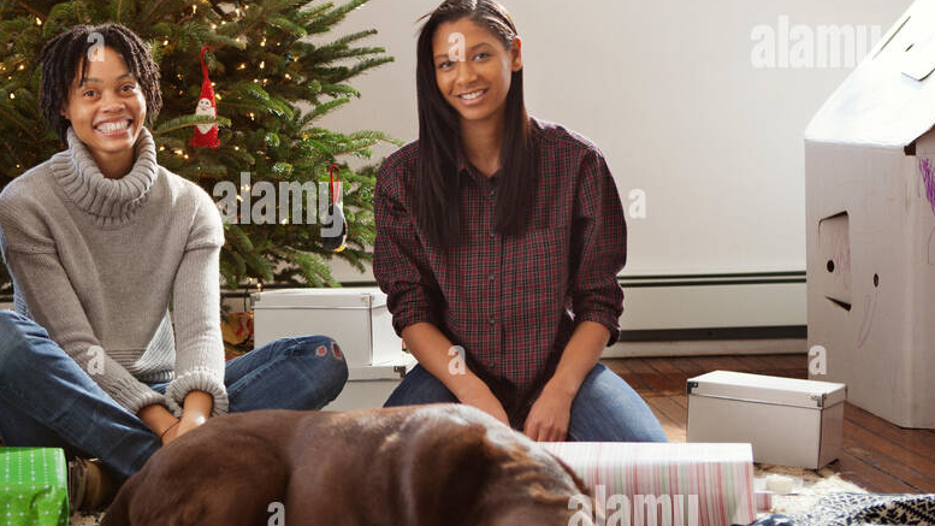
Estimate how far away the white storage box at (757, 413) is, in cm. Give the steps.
Edge pixels: (687, 413), (842, 429)
Physical size ≈ 32.4 cm
Size in the image = √((842 - 687)² + (429 - 413)²) = 156 px
Focal length ≈ 1280 px
Distance from the camera = focal length × physical size / size in the image = 1280 × 32.4 / 156 = 265.8 cm
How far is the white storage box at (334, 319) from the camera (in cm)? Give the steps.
Edge pixels: (254, 339), (401, 339)
Physical size ≈ 31.6 cm
Size in the image = 401 - 254 = 147 px
Distance from the camera = focal length × physical size / size in the image = 1280 × 31.6 / 147 = 275.2 cm
